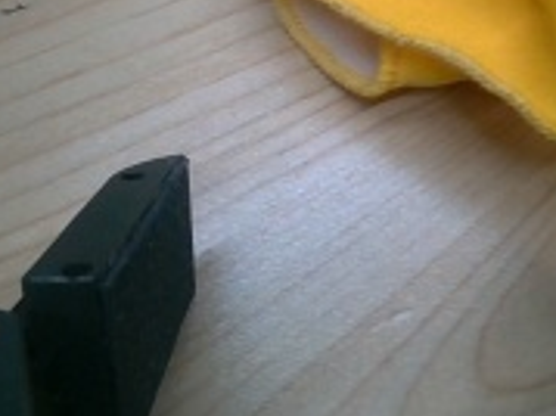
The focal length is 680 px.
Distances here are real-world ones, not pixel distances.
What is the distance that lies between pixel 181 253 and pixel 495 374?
51mm

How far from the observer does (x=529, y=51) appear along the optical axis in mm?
106

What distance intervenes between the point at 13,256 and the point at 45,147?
2.1cm

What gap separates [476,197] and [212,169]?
0.150 ft

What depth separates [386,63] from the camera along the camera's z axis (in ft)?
0.38

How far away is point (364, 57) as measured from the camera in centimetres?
11.9

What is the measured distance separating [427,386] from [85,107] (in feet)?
0.25

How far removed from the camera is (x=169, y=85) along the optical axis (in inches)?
5.00

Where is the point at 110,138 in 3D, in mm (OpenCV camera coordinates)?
(-30, -13, 122)

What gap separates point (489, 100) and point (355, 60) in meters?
0.03

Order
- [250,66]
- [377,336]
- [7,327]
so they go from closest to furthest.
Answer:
[7,327], [377,336], [250,66]

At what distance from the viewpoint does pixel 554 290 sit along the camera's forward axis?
106 millimetres

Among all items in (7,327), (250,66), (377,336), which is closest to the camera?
(7,327)

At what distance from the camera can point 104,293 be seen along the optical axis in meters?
0.07

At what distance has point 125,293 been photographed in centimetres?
7.0

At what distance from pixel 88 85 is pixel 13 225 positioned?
3.0cm

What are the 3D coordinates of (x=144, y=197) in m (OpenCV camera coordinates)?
(-0.016, -0.001, 0.081)

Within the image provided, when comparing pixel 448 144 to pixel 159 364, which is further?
pixel 448 144

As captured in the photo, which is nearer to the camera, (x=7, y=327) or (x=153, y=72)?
(x=7, y=327)

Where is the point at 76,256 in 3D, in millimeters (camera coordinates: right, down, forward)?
(-20, 5, 70)

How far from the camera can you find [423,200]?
0.374 ft

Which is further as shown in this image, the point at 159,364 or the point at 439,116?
the point at 439,116

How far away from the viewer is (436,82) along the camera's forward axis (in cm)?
11.7
